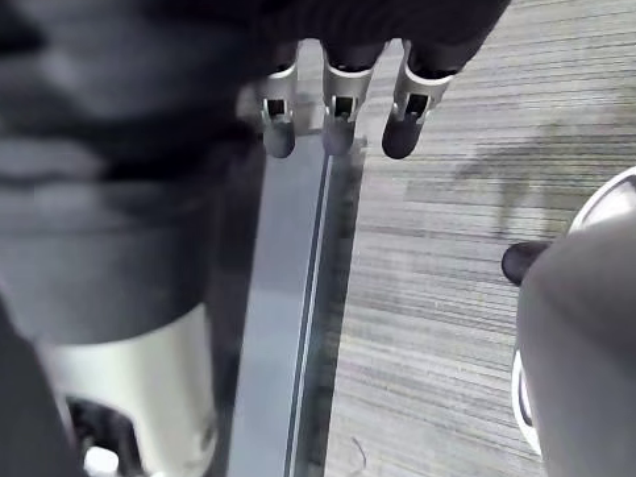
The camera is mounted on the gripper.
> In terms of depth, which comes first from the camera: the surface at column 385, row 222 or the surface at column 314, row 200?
surface at column 314, row 200
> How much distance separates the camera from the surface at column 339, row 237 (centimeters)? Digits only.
65.0
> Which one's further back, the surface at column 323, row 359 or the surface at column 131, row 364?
surface at column 323, row 359
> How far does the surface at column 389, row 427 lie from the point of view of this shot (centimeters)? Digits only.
60.3
